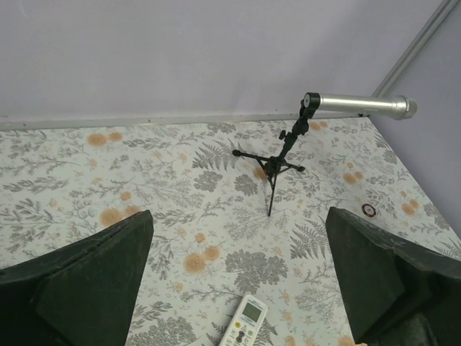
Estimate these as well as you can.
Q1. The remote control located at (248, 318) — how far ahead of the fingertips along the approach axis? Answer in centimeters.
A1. 7.1 centimeters forward.

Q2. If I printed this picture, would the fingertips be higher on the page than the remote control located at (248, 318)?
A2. Yes.

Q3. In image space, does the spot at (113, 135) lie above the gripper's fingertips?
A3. Yes.

